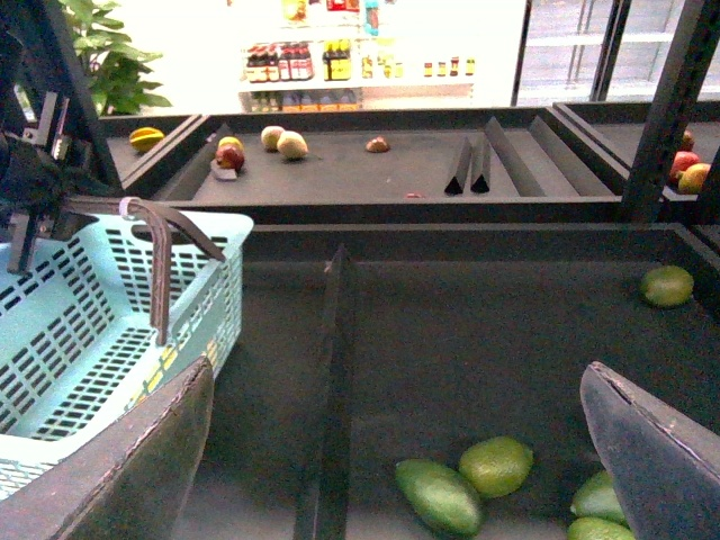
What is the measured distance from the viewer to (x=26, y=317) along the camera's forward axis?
0.56 m

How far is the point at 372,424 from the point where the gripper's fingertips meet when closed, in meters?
0.49

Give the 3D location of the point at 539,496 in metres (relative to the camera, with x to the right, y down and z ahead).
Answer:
(0.189, 0.234, 0.470)

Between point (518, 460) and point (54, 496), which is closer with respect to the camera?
point (54, 496)

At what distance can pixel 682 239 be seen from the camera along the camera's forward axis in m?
0.78

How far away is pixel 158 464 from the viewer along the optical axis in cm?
7.6

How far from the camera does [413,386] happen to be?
0.62m

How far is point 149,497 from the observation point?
75mm

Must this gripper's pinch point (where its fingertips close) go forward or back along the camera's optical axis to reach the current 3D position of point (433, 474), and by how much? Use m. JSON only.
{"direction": "forward", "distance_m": 0.359}

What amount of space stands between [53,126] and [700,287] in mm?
911

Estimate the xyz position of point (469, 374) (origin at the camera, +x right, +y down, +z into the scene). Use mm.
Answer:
(155, 140, 635)

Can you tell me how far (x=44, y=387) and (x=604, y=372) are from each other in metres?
0.71

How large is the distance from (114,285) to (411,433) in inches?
19.77

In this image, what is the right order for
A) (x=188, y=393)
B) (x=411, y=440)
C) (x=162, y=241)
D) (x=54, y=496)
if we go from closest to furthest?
(x=54, y=496) → (x=188, y=393) → (x=162, y=241) → (x=411, y=440)

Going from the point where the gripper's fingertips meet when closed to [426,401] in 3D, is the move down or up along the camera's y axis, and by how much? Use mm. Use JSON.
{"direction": "down", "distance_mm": 145}

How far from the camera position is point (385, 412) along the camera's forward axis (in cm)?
58.3

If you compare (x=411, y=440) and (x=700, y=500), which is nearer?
(x=700, y=500)

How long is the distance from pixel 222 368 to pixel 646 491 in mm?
626

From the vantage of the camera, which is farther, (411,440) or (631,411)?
(411,440)

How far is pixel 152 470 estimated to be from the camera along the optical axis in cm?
7.5

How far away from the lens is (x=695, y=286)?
74.6 centimetres

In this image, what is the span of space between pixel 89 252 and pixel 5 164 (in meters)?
0.37

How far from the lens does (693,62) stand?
678 millimetres

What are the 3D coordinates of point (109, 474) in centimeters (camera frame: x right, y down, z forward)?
(-3.7, 2.9, 6.5)

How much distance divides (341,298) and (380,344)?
0.316ft

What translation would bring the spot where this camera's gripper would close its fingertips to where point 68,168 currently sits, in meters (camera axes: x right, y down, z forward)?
(-0.259, -0.115, 0.281)

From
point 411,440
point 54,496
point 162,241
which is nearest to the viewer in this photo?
point 54,496
